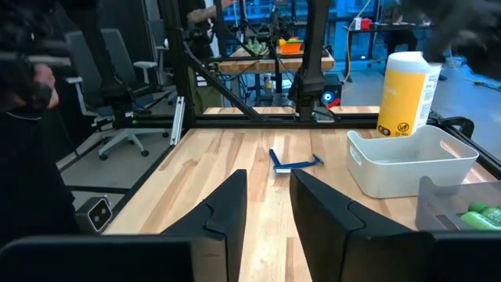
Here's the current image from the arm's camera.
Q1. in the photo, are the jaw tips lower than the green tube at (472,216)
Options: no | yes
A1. no

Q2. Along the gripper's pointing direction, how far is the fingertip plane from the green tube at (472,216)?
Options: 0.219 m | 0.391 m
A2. 0.219 m

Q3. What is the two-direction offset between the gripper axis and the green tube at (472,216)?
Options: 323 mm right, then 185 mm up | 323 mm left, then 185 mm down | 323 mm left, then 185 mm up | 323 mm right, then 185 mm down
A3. 323 mm right, then 185 mm down

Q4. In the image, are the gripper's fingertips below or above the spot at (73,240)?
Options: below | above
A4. above

